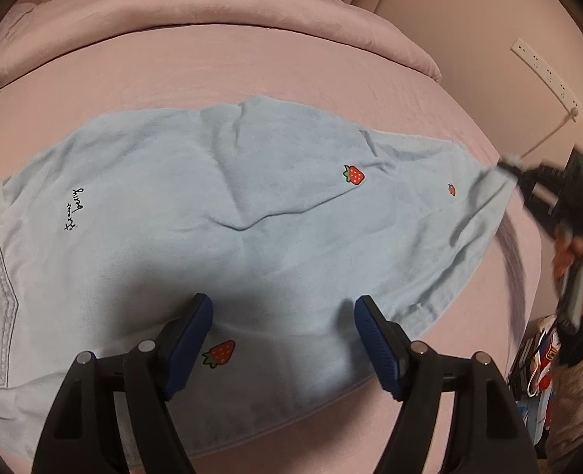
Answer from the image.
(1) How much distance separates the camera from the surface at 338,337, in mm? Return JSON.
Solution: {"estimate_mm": 112}
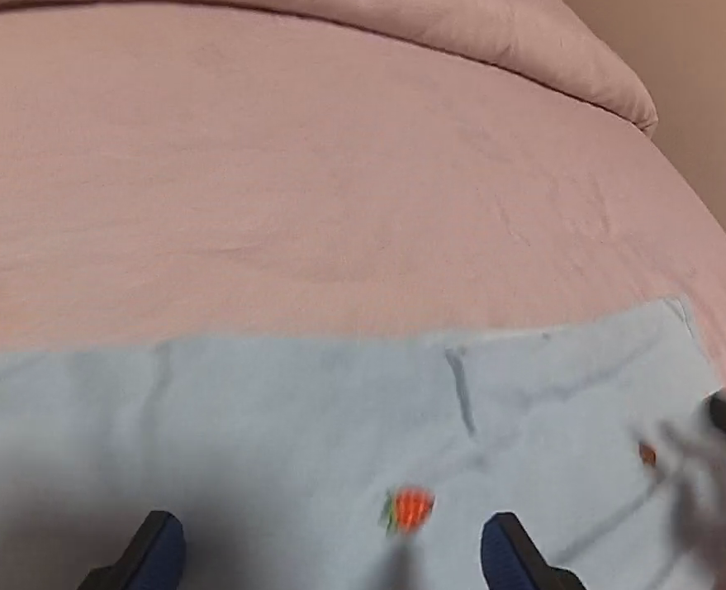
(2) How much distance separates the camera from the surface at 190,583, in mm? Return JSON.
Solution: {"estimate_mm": 95}
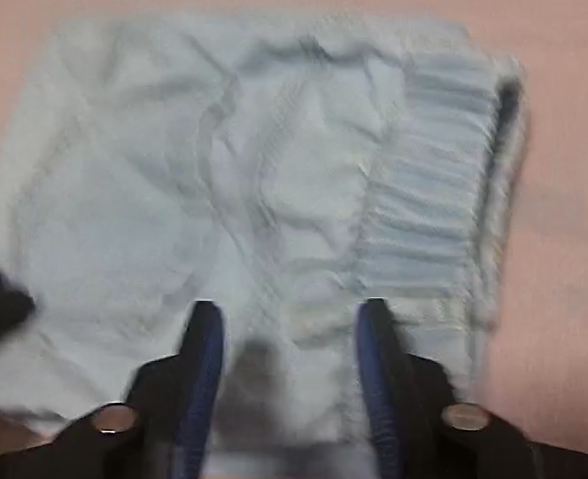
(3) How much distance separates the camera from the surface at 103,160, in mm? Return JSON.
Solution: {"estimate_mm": 213}
